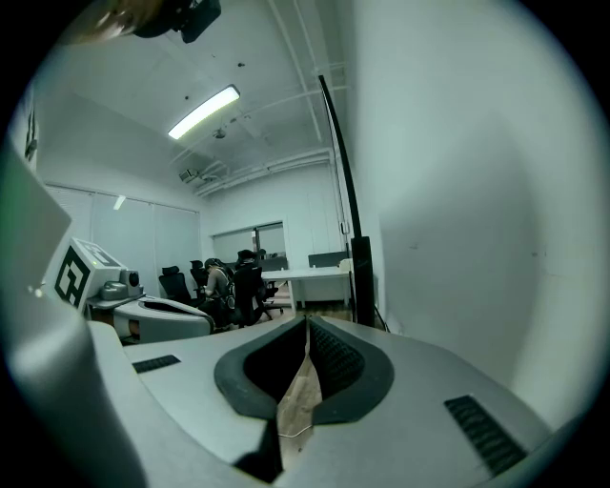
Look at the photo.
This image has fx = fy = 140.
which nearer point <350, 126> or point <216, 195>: Point <350, 126>.
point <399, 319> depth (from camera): 108 cm.
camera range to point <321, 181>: 275 cm.
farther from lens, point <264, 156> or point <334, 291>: Point <264, 156>.
